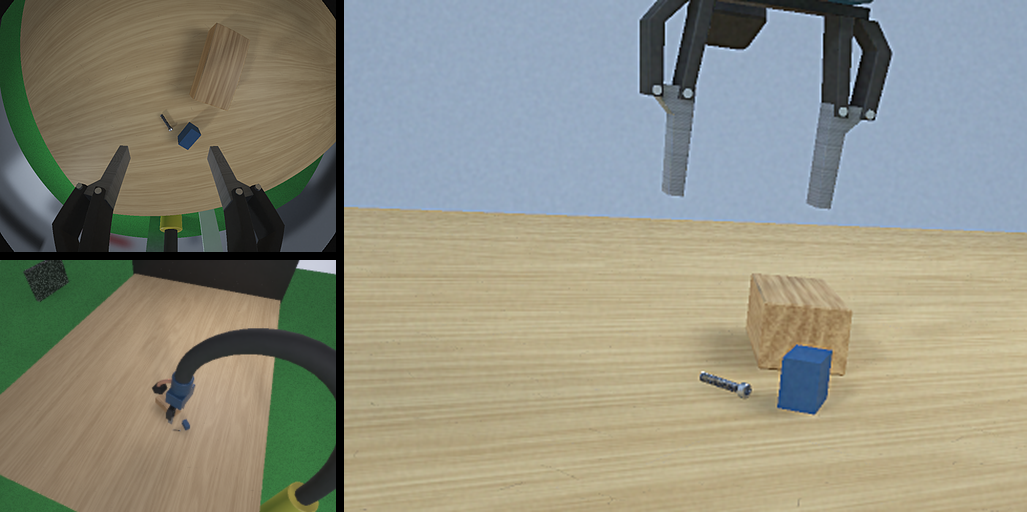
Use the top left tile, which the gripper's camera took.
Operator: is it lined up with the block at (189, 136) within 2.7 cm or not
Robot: no
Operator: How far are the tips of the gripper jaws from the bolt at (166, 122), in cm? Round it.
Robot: 9
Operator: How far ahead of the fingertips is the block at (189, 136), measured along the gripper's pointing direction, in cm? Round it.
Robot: 7
